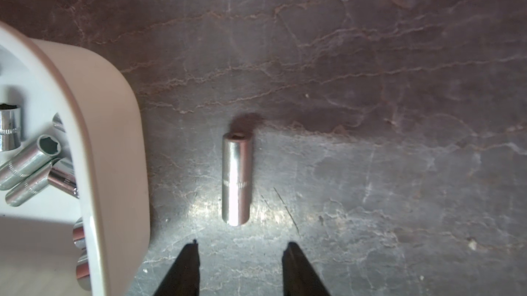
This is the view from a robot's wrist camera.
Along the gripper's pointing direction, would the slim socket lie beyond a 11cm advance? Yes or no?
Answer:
No.
